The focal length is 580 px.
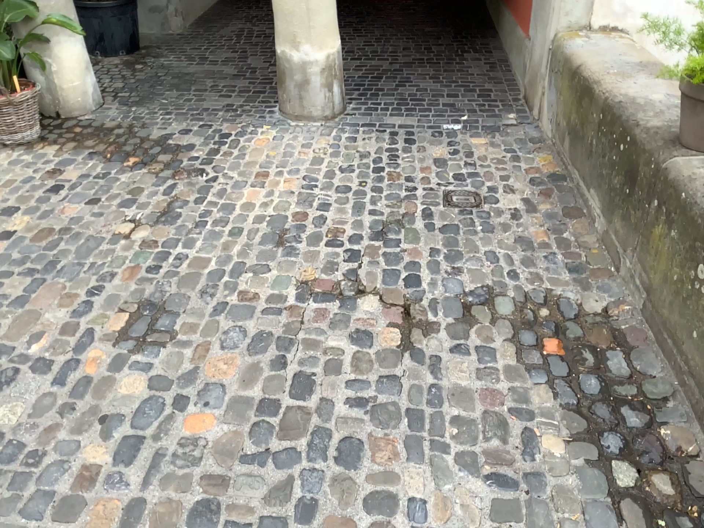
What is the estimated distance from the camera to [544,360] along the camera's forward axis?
2086 millimetres

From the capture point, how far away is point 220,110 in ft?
13.5

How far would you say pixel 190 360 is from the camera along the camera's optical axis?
6.86 ft

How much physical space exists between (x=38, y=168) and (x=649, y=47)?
11.2 ft

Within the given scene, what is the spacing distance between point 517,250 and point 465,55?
282 cm

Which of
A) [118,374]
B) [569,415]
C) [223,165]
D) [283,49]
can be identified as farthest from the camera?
[283,49]

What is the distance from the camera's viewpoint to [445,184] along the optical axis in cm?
315

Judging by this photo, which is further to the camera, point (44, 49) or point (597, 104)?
point (44, 49)

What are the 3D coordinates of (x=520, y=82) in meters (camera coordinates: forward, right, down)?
(4.08, 1.22, -1.28)

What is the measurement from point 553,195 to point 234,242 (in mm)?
1633

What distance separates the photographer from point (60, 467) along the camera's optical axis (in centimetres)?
173

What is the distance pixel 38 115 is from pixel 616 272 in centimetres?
346

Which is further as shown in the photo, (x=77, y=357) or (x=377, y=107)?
(x=377, y=107)

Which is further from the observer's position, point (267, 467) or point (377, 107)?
point (377, 107)

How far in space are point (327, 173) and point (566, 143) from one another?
50.7 inches

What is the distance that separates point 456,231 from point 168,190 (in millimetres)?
1561

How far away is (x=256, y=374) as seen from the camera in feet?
6.68

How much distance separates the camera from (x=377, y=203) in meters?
3.00

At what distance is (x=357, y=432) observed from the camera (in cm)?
182

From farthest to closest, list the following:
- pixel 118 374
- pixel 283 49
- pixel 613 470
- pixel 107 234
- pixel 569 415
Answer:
pixel 283 49 > pixel 107 234 > pixel 118 374 > pixel 569 415 > pixel 613 470

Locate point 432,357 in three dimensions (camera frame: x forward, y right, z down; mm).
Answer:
(2100, 310, 336)

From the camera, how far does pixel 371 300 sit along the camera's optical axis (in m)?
2.38

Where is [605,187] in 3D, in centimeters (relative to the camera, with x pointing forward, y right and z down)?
(251, 112, -33)
